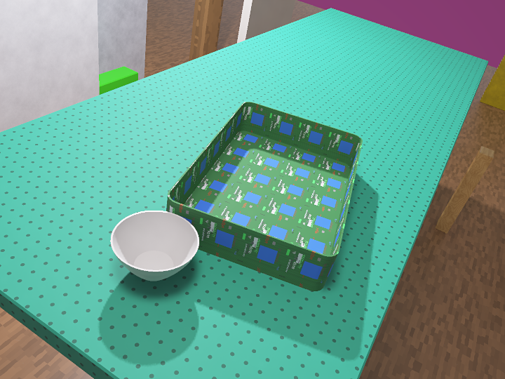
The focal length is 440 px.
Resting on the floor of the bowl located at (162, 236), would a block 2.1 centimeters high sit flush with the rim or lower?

yes

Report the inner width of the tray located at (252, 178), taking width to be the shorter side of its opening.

approximately 20.1 centimeters

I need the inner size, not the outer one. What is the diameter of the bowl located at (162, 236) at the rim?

approximately 8.7 centimeters

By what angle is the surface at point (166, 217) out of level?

approximately 71 deg

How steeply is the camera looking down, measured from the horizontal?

approximately 36 deg

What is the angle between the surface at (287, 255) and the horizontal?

approximately 90 deg

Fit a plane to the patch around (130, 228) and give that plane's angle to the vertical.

approximately 26 deg

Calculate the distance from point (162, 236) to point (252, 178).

approximately 20.0 centimeters

